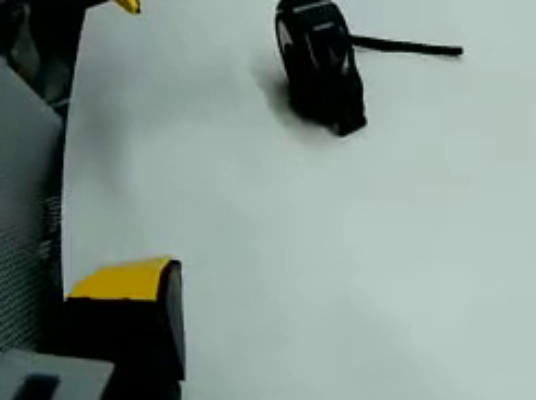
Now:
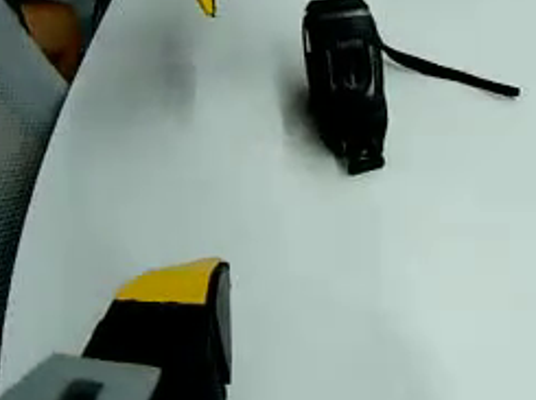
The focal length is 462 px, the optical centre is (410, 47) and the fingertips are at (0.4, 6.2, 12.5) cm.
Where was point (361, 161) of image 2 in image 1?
[348, 123]
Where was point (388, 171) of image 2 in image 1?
[370, 129]
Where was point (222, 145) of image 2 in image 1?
[222, 136]
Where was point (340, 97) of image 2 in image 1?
[321, 74]
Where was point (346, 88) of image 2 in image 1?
[328, 63]
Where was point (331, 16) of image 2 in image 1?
[302, 8]
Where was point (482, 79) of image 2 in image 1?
[429, 46]
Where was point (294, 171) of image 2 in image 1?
[290, 143]
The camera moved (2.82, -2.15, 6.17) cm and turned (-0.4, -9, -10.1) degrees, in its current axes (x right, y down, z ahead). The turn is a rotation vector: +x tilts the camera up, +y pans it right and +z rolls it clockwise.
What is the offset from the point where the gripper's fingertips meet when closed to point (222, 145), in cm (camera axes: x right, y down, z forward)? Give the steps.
Same point in image 1: (222, 136)
Lens distortion: large, but it has little effect on this depth
Without the rotation = (222, 136) rotated by (0.4, 9, 10.1) degrees = (290, 102)
Shift in x = 290 - 222 = 68 px
Pixels from centre = 290 - 410 = -120 px
Depth = (focal length × move right - pixels from centre × move ahead) / shift = (462 × 2.82 - (-120) × 6.17) / 68 = (1302.84 - (-740.4)) / 68 = 2043.24 / 68 = 30.0 cm
Right of the camera ≈ -13.2 cm
Down from the camera ≈ 6.8 cm
From the fingertips = (right, down, depth) - fingertips = (-13.2, 6.8, 30.0) - (0.4, 6.2, 12.5) = (-13.6, 0.6, 17.5) cm
Between the fingers? no
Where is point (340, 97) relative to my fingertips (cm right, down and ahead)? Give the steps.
Same point in image 1: (321, 74)
Lens distortion: small
Without the rotation = (321, 74) rotated by (0.4, 9, 10.1) degrees = (391, 61)
Shift in x = 391 - 340 = 51 px
Pixels from centre = 391 - 410 = -19 px
Depth = (focal length × move right - pixels from centre × move ahead) / shift = (462 × 2.82 - (-19) × 6.17) / 51 = (1302.84 - (-117.23)) / 51 = 1420.07 / 51 = 27.8 cm
Right of the camera = (x - centre x) × depth / focal length = (340 - 410) × 27.8 / 462 = -4.2 cm
Down from the camera = (y - centre y) × depth / focal length = (97 - 47) × 27.8 / 462 = 3.0 cm
From the fingertips = (right, down, depth) - fingertips = (-4.2, 3.0, 27.8) - (0.4, 6.2, 12.5) = (-4.6, -3.2, 15.3) cm
Between the fingers? no
